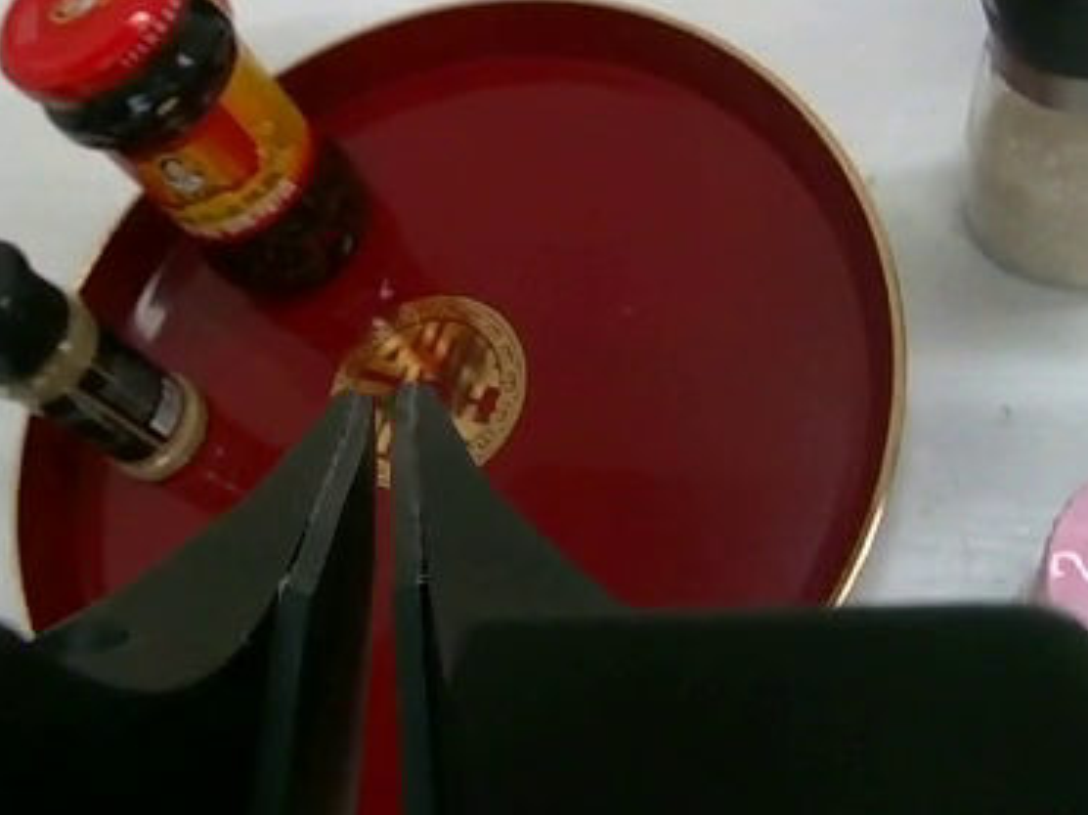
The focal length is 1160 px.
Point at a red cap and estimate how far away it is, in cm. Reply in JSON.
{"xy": [98, 7], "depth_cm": 33.4}
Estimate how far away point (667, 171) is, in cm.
39.1
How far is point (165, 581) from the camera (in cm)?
8.5
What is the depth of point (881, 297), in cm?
32.1
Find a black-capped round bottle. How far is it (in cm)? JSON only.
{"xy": [4, 326], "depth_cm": 33.3}
